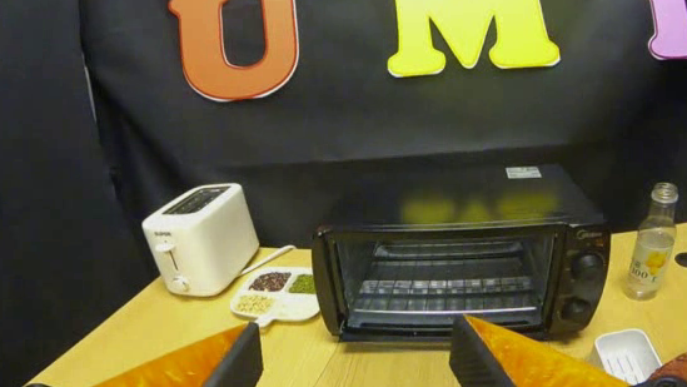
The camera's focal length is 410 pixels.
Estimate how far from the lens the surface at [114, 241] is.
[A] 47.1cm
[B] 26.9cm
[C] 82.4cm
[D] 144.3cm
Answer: C
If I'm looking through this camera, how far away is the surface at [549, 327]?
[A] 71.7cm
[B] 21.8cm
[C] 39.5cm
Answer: C
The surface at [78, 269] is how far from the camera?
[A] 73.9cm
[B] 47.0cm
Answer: A
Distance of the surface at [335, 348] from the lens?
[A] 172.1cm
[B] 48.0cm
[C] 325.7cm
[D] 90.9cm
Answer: B
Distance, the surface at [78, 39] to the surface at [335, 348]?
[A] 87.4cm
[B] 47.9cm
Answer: A
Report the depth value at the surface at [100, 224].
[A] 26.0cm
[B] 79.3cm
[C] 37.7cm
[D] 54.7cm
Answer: B
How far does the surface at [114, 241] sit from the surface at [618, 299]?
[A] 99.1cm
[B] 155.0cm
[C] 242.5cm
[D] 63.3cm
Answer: A
